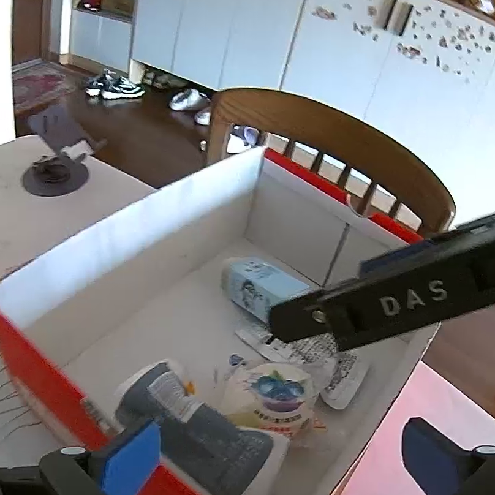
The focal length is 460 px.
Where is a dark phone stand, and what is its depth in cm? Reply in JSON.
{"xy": [56, 177], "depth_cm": 45.8}
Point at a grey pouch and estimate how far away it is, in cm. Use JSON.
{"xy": [194, 428], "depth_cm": 24.0}
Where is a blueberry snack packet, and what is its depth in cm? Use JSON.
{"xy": [274, 397], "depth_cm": 28.6}
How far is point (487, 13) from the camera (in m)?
1.362
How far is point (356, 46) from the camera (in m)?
1.587
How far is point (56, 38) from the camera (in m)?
2.261
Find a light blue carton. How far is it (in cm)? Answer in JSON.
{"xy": [261, 287], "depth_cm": 35.8}
